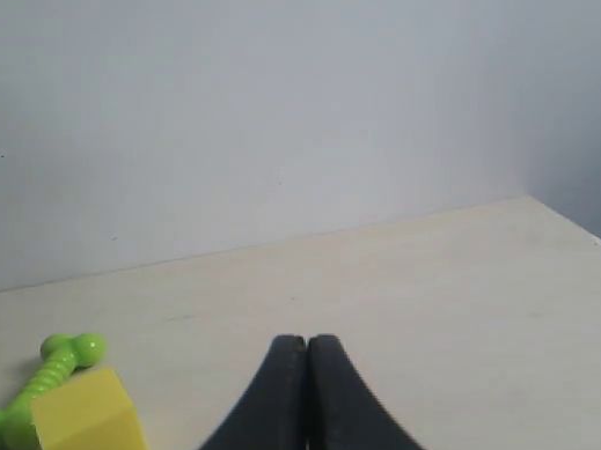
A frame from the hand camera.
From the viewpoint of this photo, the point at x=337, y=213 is 75 cm away.
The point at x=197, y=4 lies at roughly 61 cm from the camera.
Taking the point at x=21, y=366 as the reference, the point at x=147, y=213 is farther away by 15 cm.
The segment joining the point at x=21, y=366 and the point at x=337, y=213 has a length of 40 cm.
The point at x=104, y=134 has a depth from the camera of 65 cm.
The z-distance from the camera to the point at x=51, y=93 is 62 cm.
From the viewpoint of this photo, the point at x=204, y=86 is 65 cm away.
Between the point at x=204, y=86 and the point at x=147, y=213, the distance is 17 cm.
